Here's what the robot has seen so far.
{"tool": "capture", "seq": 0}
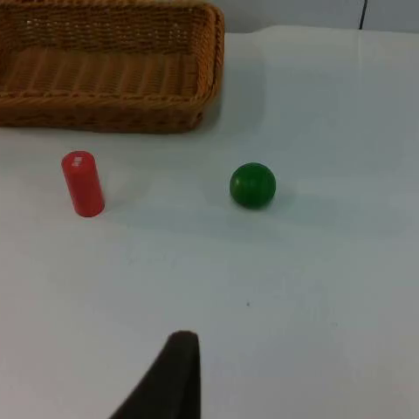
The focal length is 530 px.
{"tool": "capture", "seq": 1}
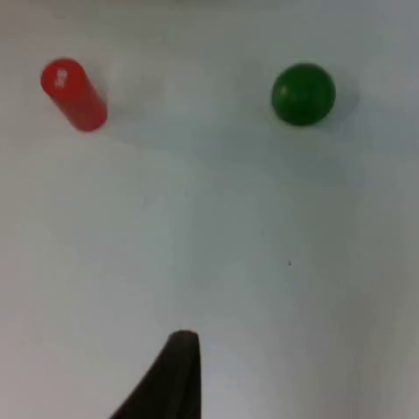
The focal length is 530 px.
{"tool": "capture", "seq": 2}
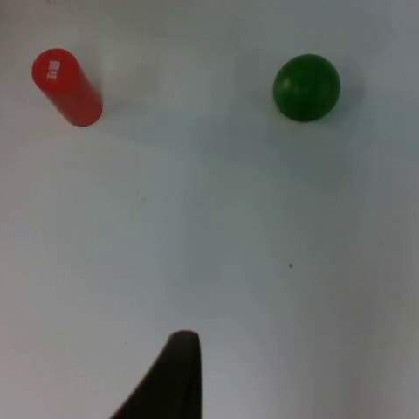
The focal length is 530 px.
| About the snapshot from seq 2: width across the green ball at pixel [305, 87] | 44 millimetres. |
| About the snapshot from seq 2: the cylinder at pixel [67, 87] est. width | 27 millimetres. |
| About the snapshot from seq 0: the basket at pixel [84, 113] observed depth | 561 millimetres. |
